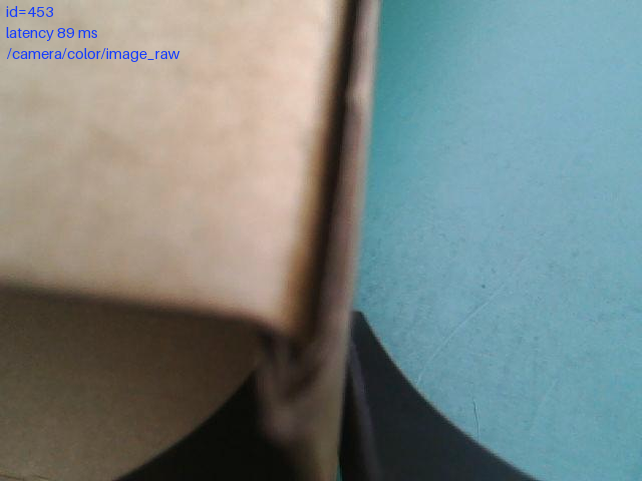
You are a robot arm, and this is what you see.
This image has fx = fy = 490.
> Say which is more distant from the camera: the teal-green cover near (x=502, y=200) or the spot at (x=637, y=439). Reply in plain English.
The farther one is the teal-green cover near (x=502, y=200).
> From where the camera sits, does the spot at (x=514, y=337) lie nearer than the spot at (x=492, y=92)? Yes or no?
Yes
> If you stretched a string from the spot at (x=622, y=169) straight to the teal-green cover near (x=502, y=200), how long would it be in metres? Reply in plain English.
About 0.065 m apart.
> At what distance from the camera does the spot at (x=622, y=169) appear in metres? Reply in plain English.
It's roughly 0.258 m from the lens.
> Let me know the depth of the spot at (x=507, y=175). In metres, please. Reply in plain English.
It's about 0.261 m away.
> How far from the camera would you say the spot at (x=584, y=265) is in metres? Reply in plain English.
0.238 m or so.
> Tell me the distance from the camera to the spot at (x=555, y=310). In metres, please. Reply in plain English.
About 0.229 m from the camera.
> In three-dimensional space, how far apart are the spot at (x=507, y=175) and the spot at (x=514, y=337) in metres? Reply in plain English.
Roughly 0.084 m.
